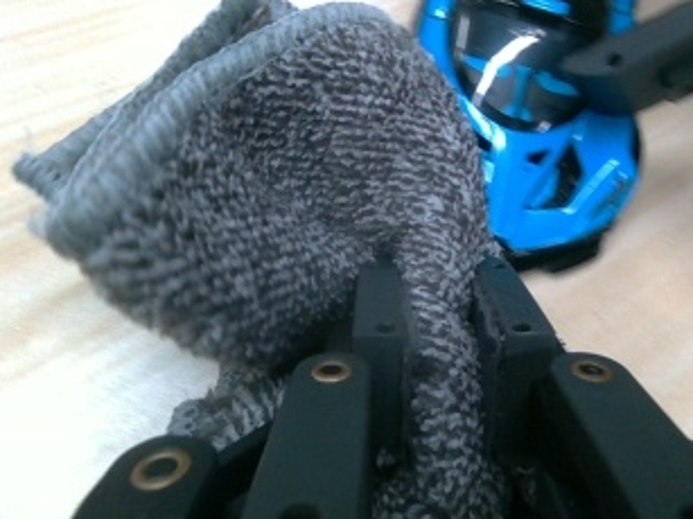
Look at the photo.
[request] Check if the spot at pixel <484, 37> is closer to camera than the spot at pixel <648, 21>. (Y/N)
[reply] N.
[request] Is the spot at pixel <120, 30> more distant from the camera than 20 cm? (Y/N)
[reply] N.
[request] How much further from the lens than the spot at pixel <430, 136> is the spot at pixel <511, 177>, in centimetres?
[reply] About 3.4 cm.
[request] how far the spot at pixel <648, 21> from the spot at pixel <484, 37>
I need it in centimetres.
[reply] About 4.1 cm.
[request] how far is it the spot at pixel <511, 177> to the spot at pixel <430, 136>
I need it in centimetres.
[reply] About 4.3 cm.
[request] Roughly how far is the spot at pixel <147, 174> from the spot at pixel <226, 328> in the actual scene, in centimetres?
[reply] About 2.4 cm.
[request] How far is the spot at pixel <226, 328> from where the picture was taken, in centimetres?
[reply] About 7.4 cm.
